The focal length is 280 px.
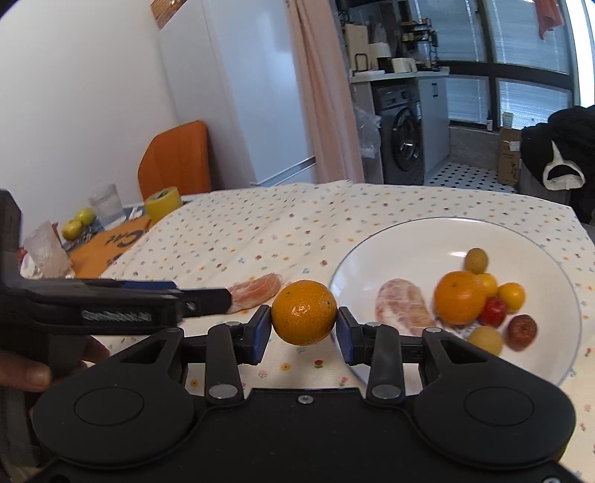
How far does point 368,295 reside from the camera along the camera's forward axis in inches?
8.80

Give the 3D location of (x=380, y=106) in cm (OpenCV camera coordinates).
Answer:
(42.2, -78.2, 138.8)

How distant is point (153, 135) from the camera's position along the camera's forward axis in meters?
1.132

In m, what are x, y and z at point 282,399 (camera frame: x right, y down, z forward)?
(-0.005, 0.035, 0.055)

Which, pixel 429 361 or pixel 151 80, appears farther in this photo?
pixel 151 80

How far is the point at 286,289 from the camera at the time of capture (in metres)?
0.137

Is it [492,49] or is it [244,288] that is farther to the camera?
[492,49]

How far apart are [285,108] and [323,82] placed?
8.15 inches

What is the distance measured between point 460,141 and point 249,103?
84.20 inches

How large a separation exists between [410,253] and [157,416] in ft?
0.806

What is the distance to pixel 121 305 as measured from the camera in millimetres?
112

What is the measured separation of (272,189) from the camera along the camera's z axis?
0.519 m

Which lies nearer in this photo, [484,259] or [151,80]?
[484,259]

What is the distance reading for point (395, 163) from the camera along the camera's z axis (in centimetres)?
162.5

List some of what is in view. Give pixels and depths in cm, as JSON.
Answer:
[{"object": "flowered tablecloth", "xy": [243, 238], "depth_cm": 37.9}, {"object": "small red fruit", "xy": [494, 310], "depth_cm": 16.8}, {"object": "yellow tape roll", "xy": [163, 207], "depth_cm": 49.8}, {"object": "peeled pomelo segment", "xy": [402, 308], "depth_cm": 19.3}, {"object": "white plate", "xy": [408, 238], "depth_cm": 25.5}, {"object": "orange", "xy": [303, 312], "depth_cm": 12.5}]

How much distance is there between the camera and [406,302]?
0.656 feet

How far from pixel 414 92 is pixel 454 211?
1732 millimetres

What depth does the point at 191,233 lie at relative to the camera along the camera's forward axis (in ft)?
1.417
